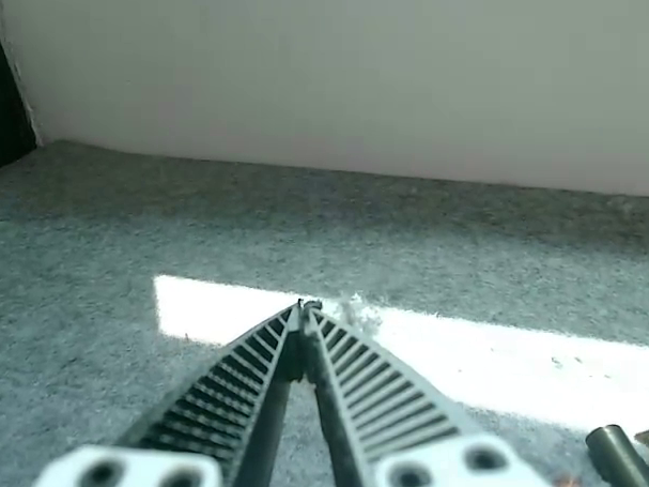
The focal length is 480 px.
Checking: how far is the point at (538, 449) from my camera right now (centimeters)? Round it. 23 cm.
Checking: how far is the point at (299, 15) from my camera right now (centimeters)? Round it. 41 cm.
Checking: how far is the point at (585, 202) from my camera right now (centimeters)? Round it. 42 cm.
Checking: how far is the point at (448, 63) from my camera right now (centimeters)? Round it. 41 cm.
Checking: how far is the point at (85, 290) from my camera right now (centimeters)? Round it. 34 cm.
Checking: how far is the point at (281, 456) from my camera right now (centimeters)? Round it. 23 cm.
